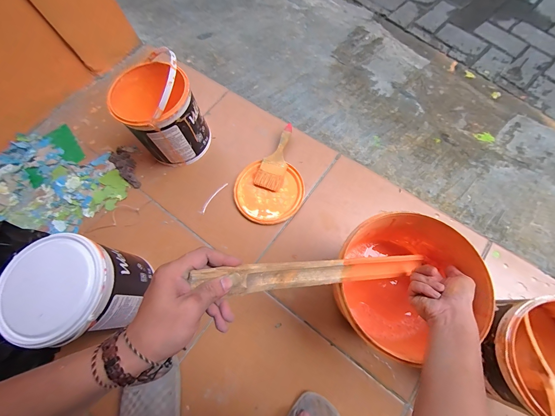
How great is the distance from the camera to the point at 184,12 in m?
1.035

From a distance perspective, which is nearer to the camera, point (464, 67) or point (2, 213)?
point (2, 213)

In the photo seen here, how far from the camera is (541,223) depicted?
62.9 cm

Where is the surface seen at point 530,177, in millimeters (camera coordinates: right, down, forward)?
(709, -86, 722)

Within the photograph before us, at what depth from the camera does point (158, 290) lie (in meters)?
0.233

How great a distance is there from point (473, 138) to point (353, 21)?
72.6 centimetres

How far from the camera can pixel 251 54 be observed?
3.013 ft

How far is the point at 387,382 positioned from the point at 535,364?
9.25 inches

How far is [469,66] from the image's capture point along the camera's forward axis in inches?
42.44

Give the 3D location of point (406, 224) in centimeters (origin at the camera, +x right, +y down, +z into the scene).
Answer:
(22.7, 2.9, 45.3)

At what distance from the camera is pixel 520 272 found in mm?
563

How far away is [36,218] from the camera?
68.7 centimetres

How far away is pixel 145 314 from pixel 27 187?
791 millimetres

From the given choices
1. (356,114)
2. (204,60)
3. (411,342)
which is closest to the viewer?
(411,342)

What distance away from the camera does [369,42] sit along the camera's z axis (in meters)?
1.036

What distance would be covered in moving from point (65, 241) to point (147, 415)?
1.117 ft

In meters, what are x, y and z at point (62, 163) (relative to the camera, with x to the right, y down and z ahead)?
(-0.616, -0.128, 0.738)

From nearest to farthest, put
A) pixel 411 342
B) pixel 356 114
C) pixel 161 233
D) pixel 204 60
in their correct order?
pixel 411 342
pixel 161 233
pixel 356 114
pixel 204 60

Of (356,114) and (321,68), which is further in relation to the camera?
(321,68)

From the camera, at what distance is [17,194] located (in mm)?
721

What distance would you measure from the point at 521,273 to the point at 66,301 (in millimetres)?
888

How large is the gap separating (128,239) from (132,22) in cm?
89.3

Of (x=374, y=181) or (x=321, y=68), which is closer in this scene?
(x=374, y=181)
